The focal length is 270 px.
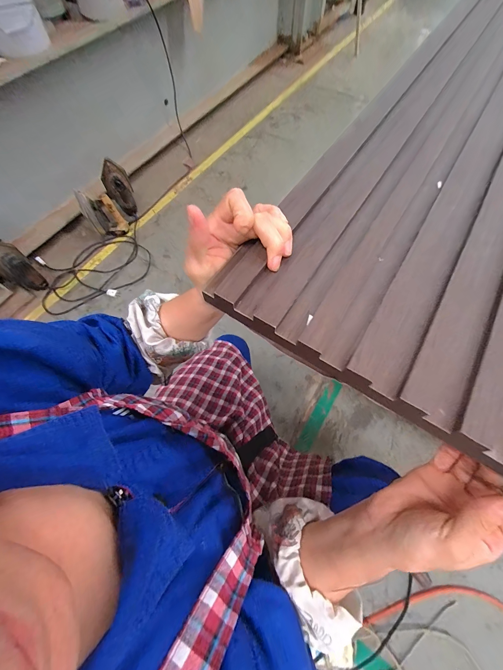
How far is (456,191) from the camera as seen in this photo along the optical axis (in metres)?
0.280

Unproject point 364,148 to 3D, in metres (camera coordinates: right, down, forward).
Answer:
(0.132, -0.218, 0.315)

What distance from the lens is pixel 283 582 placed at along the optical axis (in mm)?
263

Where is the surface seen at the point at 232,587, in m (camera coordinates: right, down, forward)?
(-0.015, 0.199, 0.213)

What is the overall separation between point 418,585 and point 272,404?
61.8 cm

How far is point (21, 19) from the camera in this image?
2.673 feet

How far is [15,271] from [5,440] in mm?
1209

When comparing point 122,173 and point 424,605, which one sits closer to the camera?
point 424,605

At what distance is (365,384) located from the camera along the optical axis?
7.74 inches

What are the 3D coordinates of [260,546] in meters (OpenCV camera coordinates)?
(0.008, 0.205, 0.262)

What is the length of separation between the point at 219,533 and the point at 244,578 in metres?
0.041

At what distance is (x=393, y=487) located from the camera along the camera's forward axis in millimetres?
246

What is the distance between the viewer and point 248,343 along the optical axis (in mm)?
1049

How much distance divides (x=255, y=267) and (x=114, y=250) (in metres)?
1.262

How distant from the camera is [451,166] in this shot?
0.297 metres

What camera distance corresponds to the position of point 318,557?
0.886 ft

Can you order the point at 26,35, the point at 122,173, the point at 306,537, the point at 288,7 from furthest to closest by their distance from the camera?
the point at 288,7, the point at 122,173, the point at 26,35, the point at 306,537

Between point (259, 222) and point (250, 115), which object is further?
point (250, 115)

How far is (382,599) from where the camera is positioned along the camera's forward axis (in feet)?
2.424

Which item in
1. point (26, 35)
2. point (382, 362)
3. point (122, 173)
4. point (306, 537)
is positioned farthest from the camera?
point (122, 173)

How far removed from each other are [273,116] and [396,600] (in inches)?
93.12

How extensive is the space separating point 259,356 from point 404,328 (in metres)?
0.856

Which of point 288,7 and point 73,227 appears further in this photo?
point 288,7
